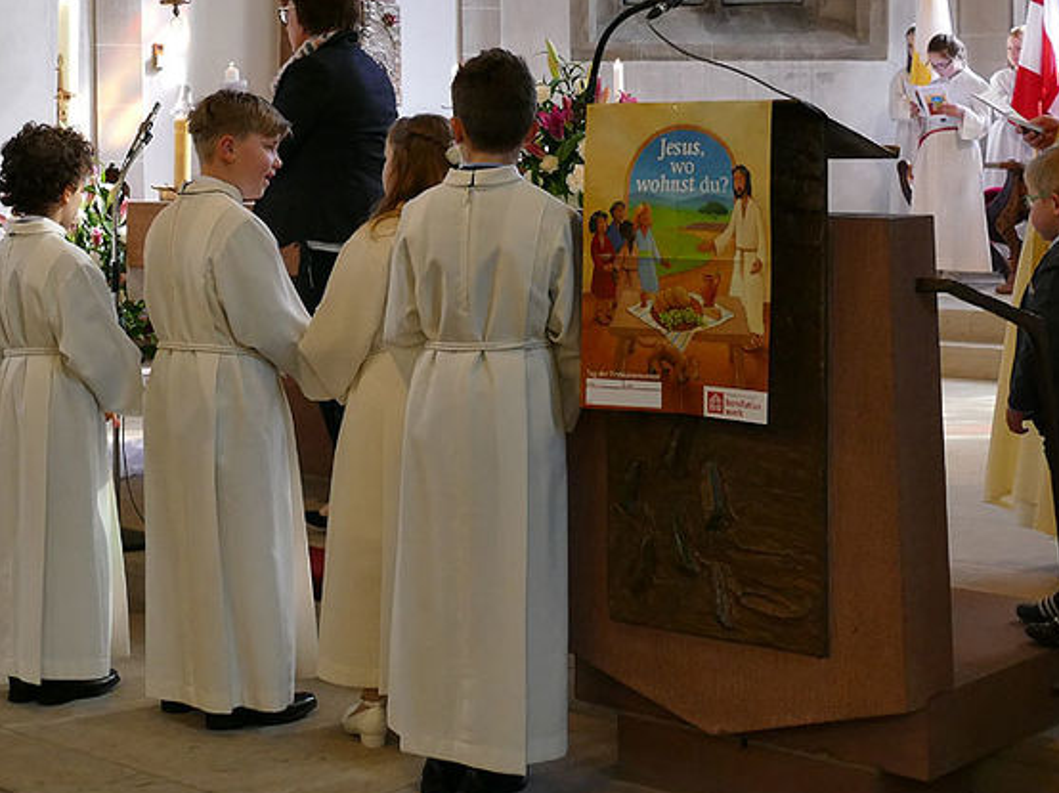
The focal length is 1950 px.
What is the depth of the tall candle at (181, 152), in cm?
930.5
